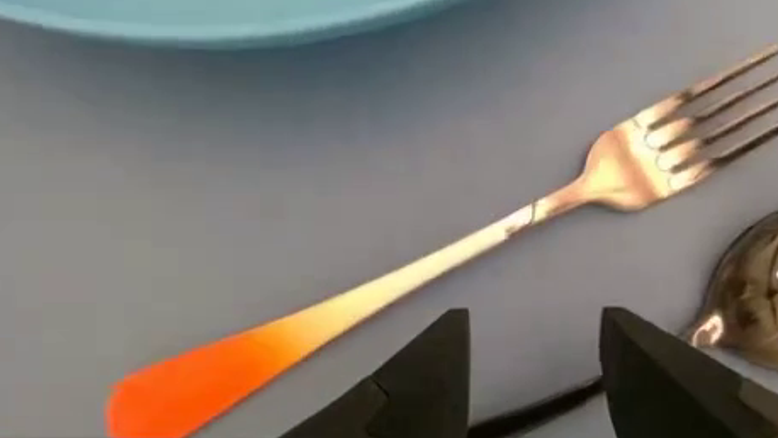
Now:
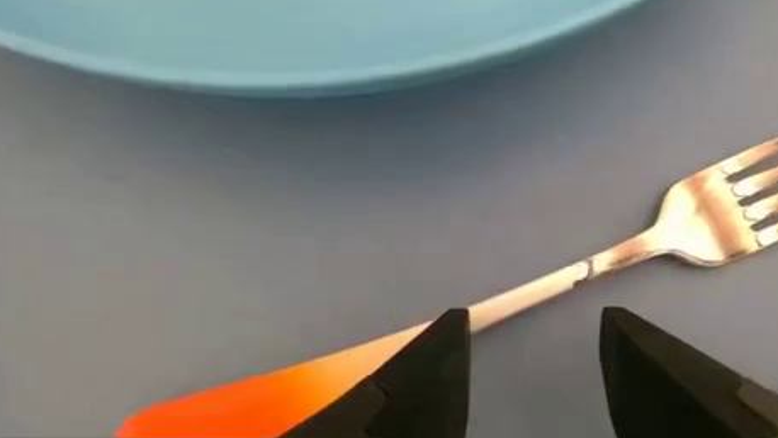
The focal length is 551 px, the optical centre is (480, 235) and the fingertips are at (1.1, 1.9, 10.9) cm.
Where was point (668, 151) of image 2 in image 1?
[594, 104]
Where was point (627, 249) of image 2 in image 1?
[562, 197]
